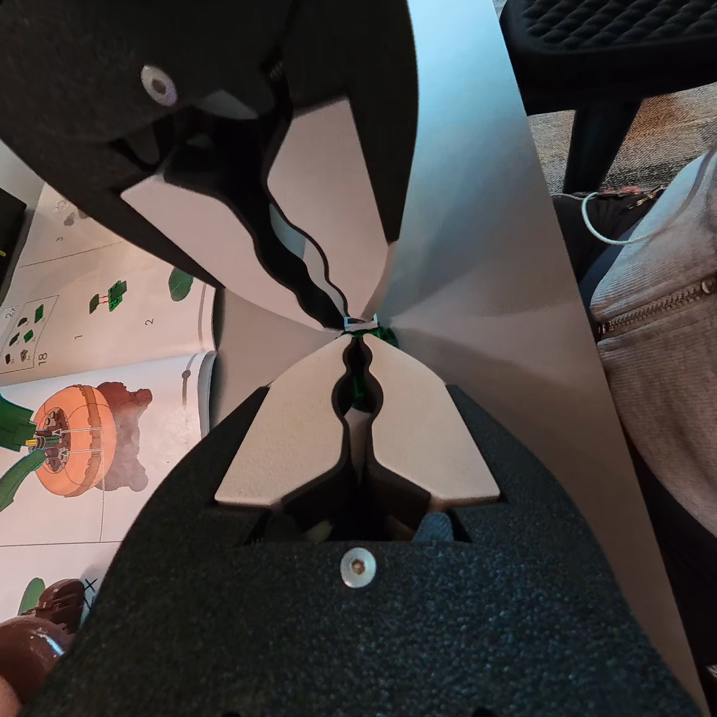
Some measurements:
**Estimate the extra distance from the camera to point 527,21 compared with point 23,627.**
4.9 in

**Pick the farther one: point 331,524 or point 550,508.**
point 331,524

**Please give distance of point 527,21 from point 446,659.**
15.6 in

